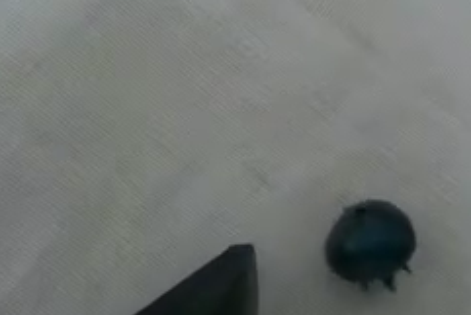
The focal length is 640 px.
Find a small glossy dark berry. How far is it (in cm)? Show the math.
Pixel: (370, 243)
Edge pixels: (354, 281), (392, 206)
Span in the image = √((392 − 354)² + (281 − 206)²) = 84 px
Actual span ≈ 1.5 cm
Depth = focal length × actual span / span in the image = 640 × 1.5 / 84 = 11.4 cm
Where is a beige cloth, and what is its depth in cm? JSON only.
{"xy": [88, 32], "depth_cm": 11.1}
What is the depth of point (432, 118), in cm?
12.0
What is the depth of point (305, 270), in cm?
11.0
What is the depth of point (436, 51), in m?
0.123
